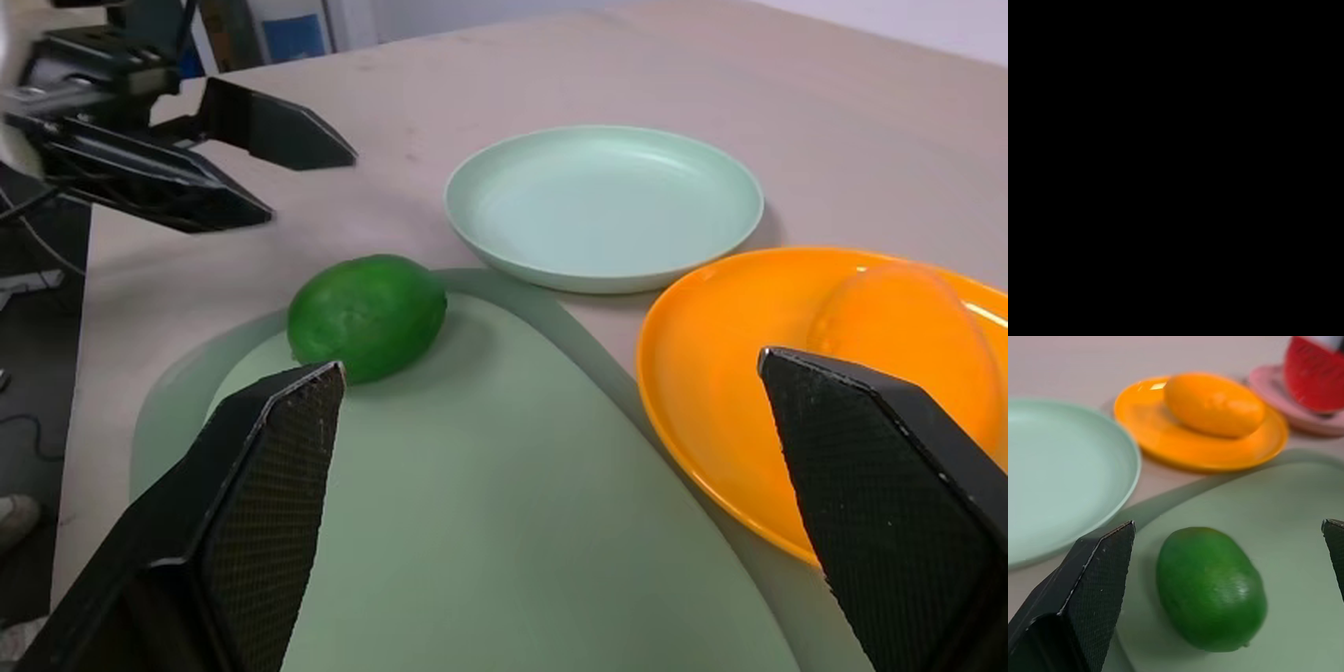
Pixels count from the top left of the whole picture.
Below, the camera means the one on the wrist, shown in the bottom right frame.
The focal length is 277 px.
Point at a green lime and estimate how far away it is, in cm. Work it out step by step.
Pixel: (1210, 588)
Endpoints: (1180, 529), (1239, 648)
Apparent size = sqrt((1239 - 1180)**2 + (648 - 529)**2) = 133 px
Real size ~ 7.0 cm
Depth = focal length * real size / apparent size = 277 * 7.0 / 133 = 14.6 cm
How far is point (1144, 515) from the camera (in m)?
0.217
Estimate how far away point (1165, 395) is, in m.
0.306
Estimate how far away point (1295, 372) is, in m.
0.354
